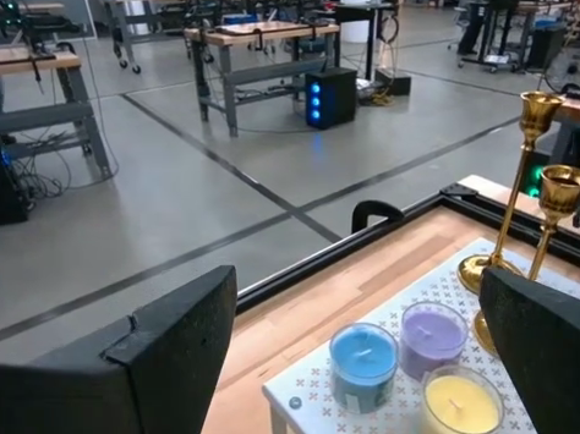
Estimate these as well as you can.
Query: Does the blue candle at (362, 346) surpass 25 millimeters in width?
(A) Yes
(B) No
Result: (A) Yes
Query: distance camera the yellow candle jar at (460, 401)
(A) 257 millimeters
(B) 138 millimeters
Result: (A) 257 millimeters
